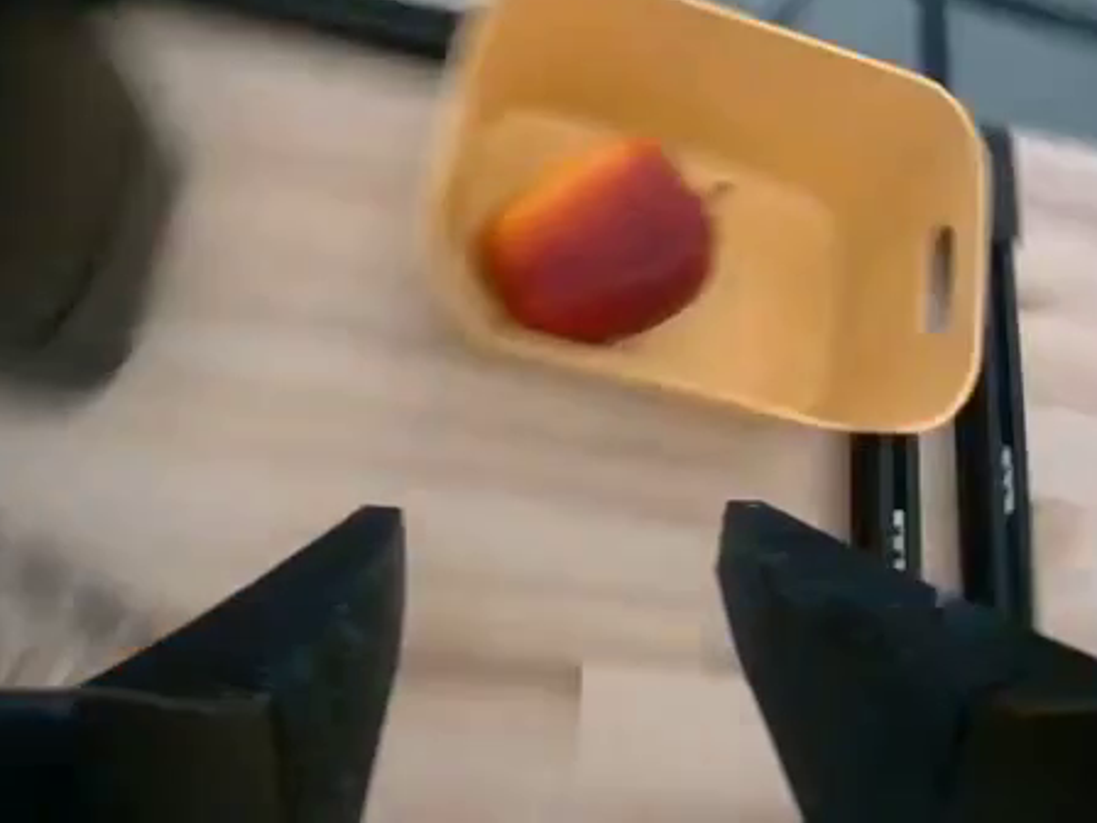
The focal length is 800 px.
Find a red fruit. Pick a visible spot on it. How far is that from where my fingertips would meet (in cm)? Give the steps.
Where the fingertips would meet: pixel (576, 523), depth: about 10.9 cm
Red fruit: pixel (598, 241), depth: about 28.5 cm
Forward = object depth - fingertip depth = 28.5 - 10.9 = 17.6 cm
Right of the fingertips: about 2.5 cm
Down from the fingertips: about -7.1 cm
Distance = sqrt(forward^2 + right^2 + down^2) = sqrt(17.6^2 + 2.5^2 + (-7.1)^2) = 19.1 cm
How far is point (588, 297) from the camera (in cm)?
28.6
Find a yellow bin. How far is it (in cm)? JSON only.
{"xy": [836, 260], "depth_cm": 35.8}
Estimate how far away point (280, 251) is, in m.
0.33
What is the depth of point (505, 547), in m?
0.32
